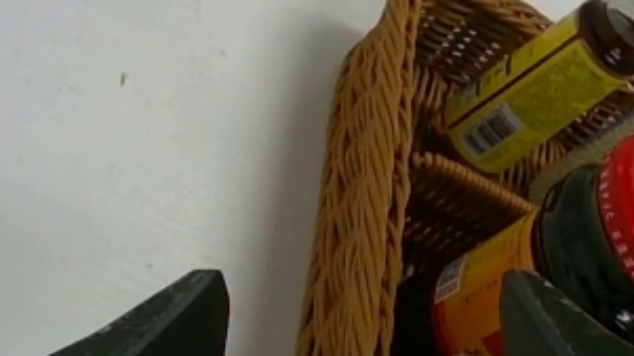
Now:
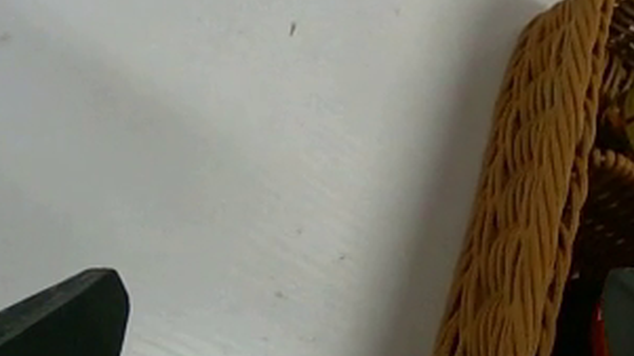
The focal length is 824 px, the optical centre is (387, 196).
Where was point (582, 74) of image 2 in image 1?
[393, 89]
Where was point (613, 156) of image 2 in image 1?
[431, 157]
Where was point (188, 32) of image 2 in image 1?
[18, 93]
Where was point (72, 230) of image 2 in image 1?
out of view
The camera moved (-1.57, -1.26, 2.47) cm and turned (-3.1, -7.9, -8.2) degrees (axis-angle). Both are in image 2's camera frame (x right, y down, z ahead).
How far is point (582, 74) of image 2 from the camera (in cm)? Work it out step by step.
Match in image 1: (393, 89)
Lens distortion: small
Corrected for the turn = (393, 89) rotated by (3.1, 7.9, 8.2) degrees = (526, 52)
Shift in x = 526 - 582 = -56 px
Pixels from centre = 526 - 387 = 139 px
Depth = (focal length * move right - pixels from centre * move ahead) / shift = (824 * (-1.57) - 139 * 2.47) / (-56) = (-1293.68 - 343.33) / (-56) = -1637.01 / (-56) = 29.2 cm
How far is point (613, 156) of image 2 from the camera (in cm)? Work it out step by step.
Match in image 1: (431, 157)
Lens distortion: small
Corrected for the turn = (431, 157) rotated by (3.1, 7.9, 8.2) degrees = (555, 126)
Shift in x = 555 - 613 = -58 px
Pixels from centre = 555 - 387 = 168 px
Depth = (focal length * move right - pixels from centre * move ahead) / shift = (824 * (-1.57) - 168 * 2.47) / (-58) = (-1293.68 - 414.96) / (-58) = -1708.64 / (-58) = 29.5 cm
